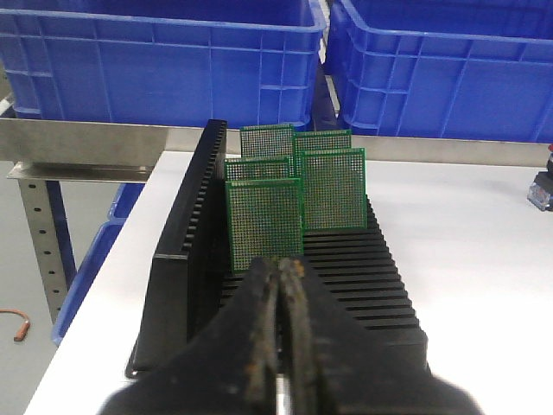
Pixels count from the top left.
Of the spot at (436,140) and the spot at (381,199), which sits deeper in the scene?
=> The spot at (436,140)
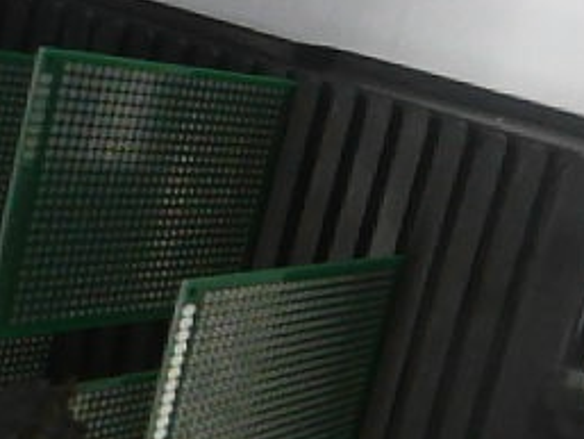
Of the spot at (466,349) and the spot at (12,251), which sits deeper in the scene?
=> The spot at (466,349)
